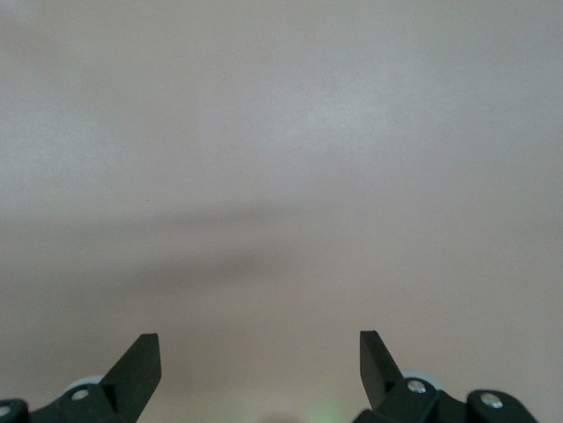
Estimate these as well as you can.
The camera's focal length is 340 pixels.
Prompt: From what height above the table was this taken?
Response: 61.2 centimetres.

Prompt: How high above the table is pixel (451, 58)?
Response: 0.0 centimetres.

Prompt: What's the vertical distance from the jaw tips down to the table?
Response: 46.1 centimetres.

